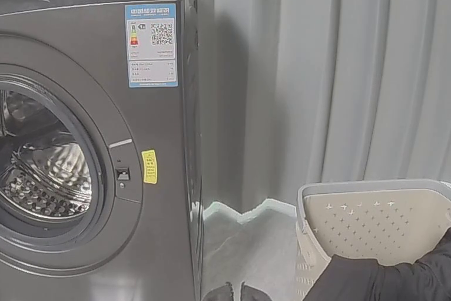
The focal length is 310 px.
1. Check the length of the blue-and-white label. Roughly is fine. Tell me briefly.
Probably 4 inches.
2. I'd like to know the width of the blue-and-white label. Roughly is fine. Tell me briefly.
Maybe 3 inches.
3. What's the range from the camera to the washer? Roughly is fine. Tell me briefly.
It's about 30 inches away.
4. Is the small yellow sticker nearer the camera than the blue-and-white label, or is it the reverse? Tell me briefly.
The blue-and-white label, I think.
